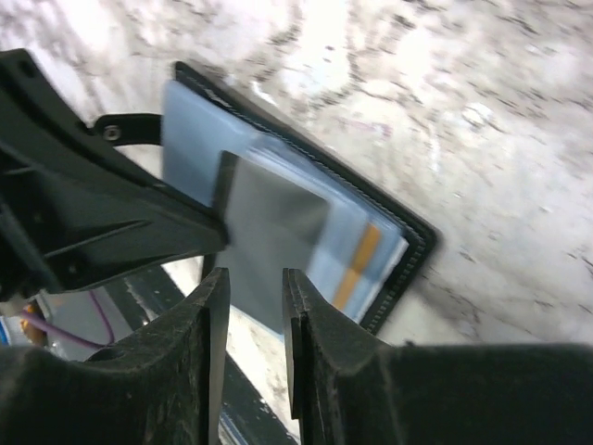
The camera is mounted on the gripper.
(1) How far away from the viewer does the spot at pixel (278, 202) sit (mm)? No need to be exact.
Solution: 178
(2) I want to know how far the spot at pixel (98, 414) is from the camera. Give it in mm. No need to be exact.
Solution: 44
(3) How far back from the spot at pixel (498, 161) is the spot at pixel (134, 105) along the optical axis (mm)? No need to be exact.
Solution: 149
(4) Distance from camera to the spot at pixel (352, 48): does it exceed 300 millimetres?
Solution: Nope.
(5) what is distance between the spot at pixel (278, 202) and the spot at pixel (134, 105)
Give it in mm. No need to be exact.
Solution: 159
